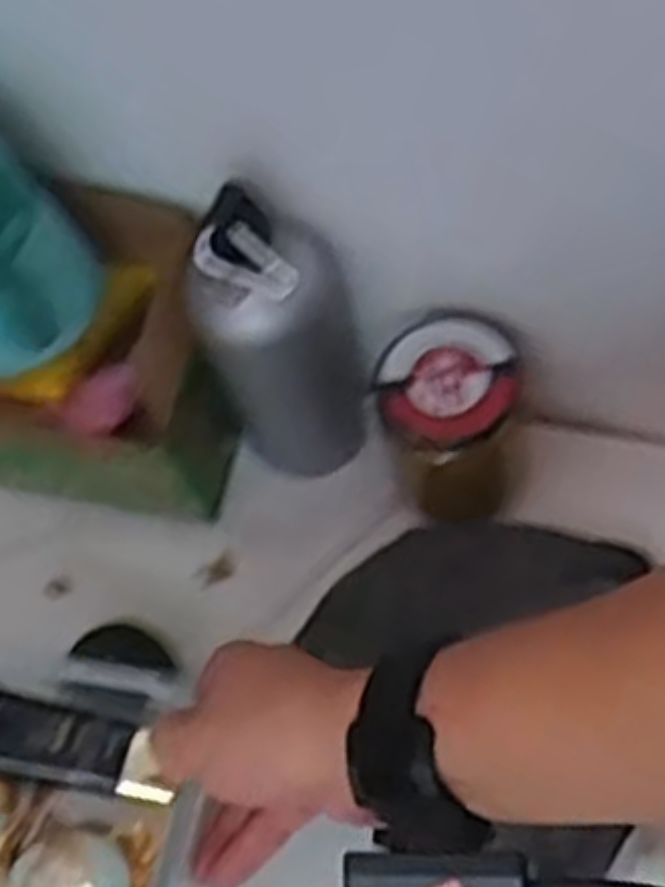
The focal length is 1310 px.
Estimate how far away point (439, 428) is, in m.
0.666
